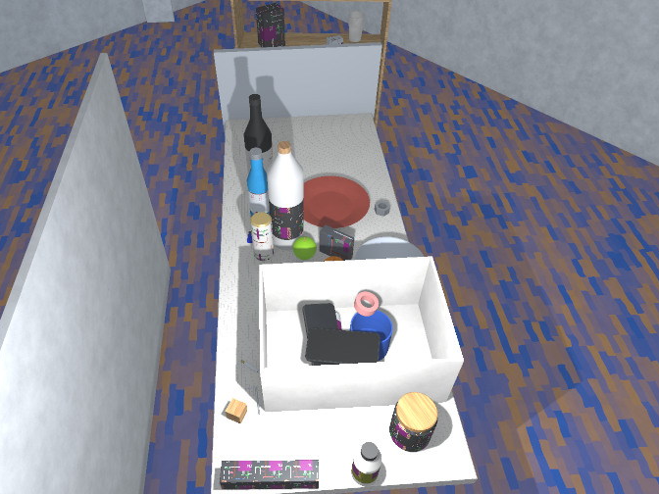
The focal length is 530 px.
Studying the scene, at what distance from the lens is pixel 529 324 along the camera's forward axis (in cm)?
223.6

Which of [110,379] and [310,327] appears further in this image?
[110,379]

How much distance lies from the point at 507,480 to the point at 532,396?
350mm

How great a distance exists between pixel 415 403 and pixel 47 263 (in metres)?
0.810

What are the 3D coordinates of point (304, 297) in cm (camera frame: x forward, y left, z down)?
(123.0, 5.9, 11.9)

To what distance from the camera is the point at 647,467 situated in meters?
1.859

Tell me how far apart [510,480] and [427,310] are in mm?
952

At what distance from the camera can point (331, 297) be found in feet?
4.069

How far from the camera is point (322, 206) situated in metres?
1.511

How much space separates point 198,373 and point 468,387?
1032mm

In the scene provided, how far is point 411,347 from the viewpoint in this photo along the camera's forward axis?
120.7 centimetres

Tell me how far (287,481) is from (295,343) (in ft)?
1.046

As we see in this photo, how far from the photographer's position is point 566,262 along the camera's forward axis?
8.135 feet

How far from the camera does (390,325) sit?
115.8 centimetres

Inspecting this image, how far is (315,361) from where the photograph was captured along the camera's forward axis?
3.496 feet

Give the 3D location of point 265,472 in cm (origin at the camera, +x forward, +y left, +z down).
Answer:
(96.8, 11.9, 41.9)

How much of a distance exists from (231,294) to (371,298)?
1.157 feet

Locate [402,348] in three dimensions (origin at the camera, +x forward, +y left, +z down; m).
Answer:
(1.205, -0.164, 0.230)

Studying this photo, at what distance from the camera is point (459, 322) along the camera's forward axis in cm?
222.8
